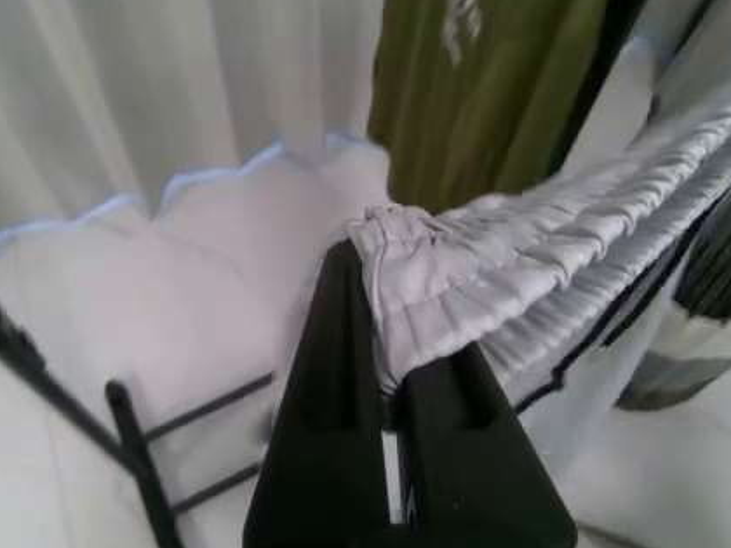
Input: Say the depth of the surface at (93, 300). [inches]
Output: around 45.9 in
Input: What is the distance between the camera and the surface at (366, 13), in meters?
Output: around 1.199 m
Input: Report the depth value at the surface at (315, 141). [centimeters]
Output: around 137.6 cm
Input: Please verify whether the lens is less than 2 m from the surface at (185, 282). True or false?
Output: true
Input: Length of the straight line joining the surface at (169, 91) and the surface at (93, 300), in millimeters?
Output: around 473 mm
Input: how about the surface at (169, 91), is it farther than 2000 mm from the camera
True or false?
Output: false
